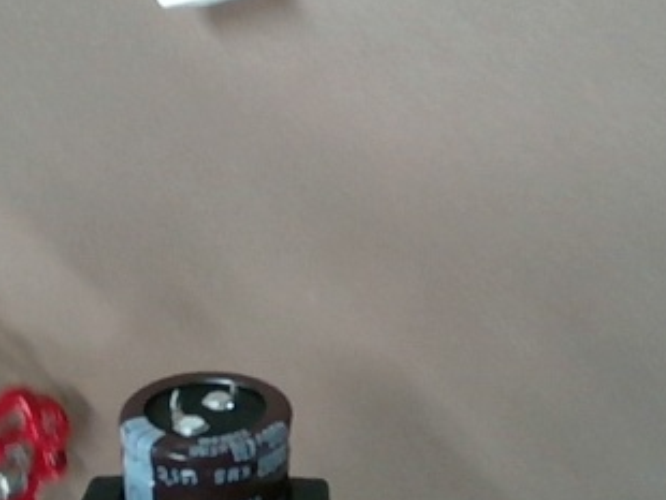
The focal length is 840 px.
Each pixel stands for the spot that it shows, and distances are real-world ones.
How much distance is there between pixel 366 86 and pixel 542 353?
0.083 m

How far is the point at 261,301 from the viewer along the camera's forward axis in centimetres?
23.5

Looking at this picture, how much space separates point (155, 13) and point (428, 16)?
7.3 cm

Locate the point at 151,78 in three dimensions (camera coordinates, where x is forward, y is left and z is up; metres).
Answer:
(0.227, 0.050, 0.048)

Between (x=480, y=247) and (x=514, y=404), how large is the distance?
44 mm

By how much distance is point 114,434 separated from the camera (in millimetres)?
254

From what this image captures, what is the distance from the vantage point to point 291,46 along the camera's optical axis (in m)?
0.218

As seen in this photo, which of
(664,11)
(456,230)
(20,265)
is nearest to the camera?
(664,11)

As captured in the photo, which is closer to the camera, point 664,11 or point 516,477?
point 664,11

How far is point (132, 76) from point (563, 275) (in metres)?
0.127

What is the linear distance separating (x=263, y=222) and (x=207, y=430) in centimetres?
9.8

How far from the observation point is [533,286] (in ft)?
0.723

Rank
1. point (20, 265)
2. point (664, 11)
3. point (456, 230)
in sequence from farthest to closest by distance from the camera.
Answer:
point (20, 265) → point (456, 230) → point (664, 11)

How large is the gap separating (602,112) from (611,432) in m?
0.083

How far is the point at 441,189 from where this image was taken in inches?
8.63

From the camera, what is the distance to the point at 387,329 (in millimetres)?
230

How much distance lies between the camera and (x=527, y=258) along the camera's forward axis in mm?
219

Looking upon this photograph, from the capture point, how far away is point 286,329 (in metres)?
0.236

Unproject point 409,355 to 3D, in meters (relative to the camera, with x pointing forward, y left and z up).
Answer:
(0.231, -0.020, -0.029)

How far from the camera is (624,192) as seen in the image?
0.692 feet

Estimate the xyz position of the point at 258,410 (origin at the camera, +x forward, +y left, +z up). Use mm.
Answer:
(147, 13, -28)

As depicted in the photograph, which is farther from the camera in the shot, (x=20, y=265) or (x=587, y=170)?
(x=20, y=265)

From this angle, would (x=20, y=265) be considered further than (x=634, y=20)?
Yes
